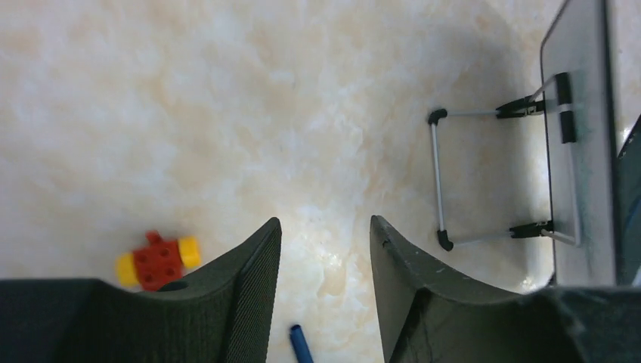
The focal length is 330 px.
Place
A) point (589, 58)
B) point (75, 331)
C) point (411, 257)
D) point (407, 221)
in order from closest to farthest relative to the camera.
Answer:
1. point (75, 331)
2. point (411, 257)
3. point (589, 58)
4. point (407, 221)

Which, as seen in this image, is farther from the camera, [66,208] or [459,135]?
[459,135]

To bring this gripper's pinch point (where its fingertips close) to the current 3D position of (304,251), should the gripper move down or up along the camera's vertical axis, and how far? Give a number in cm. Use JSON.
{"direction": "down", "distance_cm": 5.0}

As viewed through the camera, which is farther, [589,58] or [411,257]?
[589,58]

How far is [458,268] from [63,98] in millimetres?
423

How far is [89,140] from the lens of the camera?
0.273 m

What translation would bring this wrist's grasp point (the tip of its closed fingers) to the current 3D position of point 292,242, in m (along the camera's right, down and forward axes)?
(-0.033, 0.041, 0.172)

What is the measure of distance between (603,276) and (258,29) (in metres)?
0.344

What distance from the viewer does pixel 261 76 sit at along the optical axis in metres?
0.315

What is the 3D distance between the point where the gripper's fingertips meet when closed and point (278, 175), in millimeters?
177

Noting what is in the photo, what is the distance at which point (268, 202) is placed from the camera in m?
0.315

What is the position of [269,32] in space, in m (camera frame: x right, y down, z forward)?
(-0.055, -0.145, 0.318)

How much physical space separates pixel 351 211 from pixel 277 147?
0.327ft

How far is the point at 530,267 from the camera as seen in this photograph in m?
0.409

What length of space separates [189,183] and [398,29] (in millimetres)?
273

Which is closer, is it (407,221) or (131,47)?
(131,47)

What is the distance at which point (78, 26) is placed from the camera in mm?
272

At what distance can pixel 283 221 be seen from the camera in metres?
0.320

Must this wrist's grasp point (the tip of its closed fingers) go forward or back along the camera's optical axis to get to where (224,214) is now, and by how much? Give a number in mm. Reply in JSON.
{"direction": "forward", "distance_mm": 154}

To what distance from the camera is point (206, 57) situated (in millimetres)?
301

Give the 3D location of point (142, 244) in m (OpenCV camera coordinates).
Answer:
(-0.160, 0.055, 0.283)

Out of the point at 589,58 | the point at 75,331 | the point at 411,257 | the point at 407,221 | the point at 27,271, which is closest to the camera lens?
the point at 75,331

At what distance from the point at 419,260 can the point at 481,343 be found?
0.043 metres

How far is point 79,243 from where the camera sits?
0.270m

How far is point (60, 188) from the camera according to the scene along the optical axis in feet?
0.874

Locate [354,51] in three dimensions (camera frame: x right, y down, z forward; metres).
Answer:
(0.031, -0.137, 0.344)

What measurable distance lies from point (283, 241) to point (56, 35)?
0.261m
